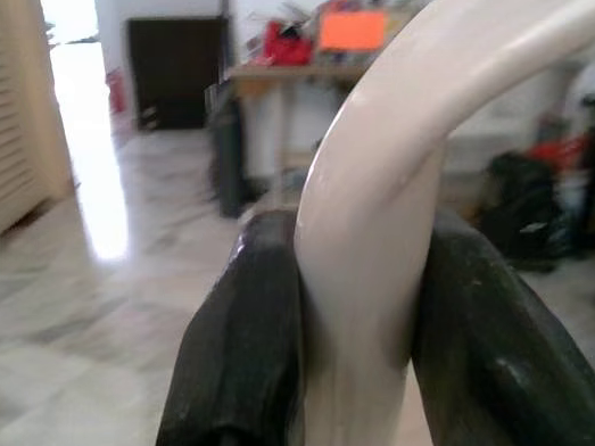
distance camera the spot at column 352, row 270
6.8 cm
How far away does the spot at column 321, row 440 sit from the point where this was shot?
9.3 cm
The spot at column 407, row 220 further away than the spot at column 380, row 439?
no
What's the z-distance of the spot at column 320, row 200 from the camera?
6.8 cm
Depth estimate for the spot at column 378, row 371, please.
8.1 cm
